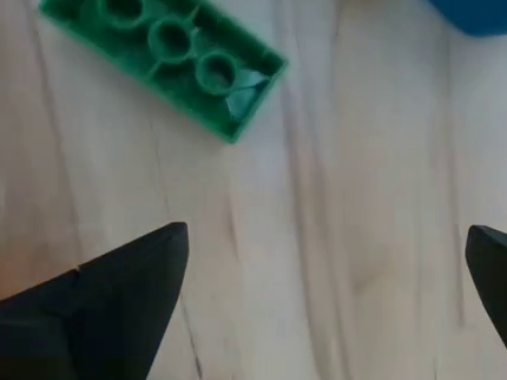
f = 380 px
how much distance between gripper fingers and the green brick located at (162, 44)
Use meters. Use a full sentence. Right now, the green brick located at (162, 44) is 0.077 meters from the gripper tips.
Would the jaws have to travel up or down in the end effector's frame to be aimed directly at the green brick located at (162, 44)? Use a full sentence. In the gripper's own frame, the vertical direction toward the green brick located at (162, 44) is up.
